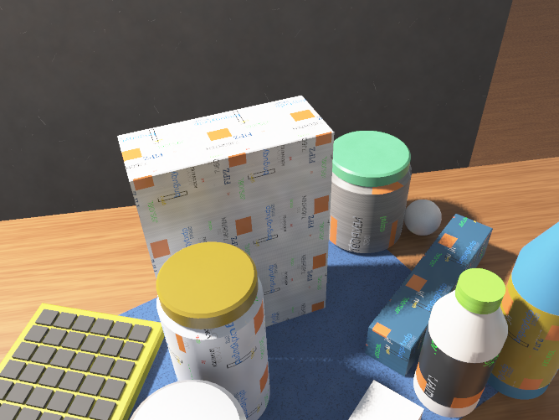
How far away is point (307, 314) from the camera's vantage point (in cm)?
49.9

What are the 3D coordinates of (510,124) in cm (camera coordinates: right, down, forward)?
(98.9, -36.5, 224.0)

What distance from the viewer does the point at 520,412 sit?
0.422 metres

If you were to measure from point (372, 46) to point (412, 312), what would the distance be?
508 mm

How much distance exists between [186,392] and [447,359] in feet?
0.616

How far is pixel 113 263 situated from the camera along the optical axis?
0.560m

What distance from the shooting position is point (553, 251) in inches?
13.61

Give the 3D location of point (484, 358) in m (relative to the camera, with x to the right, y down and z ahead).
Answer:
(0.144, 0.104, 0.364)

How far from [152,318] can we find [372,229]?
0.237 metres

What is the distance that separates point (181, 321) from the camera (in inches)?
12.61

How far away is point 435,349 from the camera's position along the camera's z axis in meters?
0.381

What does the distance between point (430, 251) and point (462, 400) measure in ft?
0.487

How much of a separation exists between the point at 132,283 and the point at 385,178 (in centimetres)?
28.0

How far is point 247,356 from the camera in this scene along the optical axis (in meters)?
0.352

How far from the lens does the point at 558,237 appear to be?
34.3 cm

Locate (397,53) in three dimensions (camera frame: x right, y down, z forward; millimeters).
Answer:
(188, -250, 833)

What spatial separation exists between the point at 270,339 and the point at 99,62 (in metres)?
0.519

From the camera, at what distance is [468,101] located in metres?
0.914
